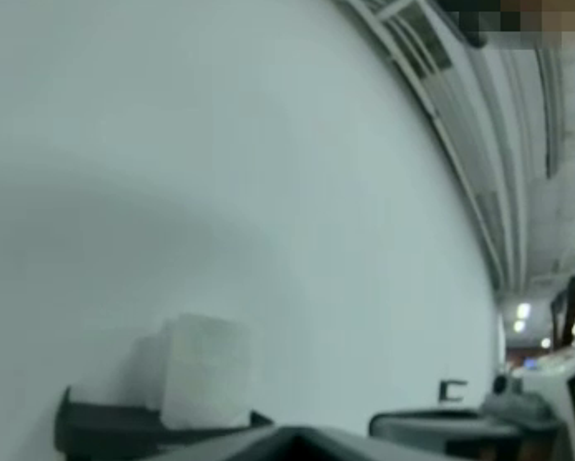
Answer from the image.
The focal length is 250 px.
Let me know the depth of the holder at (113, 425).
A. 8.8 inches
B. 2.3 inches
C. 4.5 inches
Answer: C.
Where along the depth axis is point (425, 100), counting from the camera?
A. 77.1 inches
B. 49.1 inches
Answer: B.
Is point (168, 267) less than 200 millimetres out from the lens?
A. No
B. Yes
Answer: A.
